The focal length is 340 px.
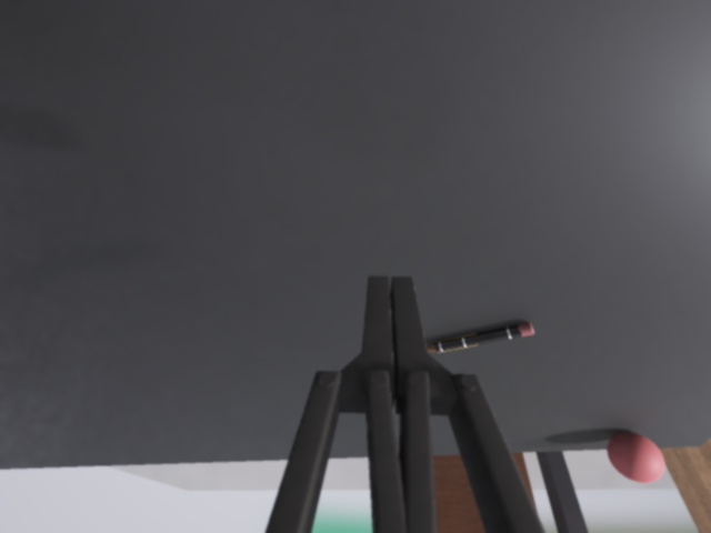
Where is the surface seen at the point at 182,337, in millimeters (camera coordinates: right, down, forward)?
(-160, 65, 314)

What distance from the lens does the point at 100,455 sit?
695 mm

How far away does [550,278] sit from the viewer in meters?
0.227

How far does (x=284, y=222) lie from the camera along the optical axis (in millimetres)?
204

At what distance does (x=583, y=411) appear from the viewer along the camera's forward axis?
38.7 centimetres

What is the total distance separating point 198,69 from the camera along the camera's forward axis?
14.4 cm

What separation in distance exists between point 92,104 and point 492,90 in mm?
181

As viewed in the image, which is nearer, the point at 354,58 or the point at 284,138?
the point at 354,58

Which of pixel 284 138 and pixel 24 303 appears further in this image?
pixel 24 303

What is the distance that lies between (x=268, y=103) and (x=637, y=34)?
0.147 metres

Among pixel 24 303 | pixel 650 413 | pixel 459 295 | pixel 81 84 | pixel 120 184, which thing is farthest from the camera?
pixel 650 413

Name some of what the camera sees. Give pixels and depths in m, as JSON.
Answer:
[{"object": "ball", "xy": [636, 456], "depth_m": 0.391}, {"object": "pencil", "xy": [481, 338], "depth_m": 0.273}]

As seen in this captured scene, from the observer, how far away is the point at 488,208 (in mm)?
188

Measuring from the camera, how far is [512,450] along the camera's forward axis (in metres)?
0.509

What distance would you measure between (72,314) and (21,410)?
1.199ft

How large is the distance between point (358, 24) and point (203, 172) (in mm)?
106

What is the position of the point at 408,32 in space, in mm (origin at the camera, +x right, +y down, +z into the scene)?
(20, -90, 130)

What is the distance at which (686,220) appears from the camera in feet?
0.611
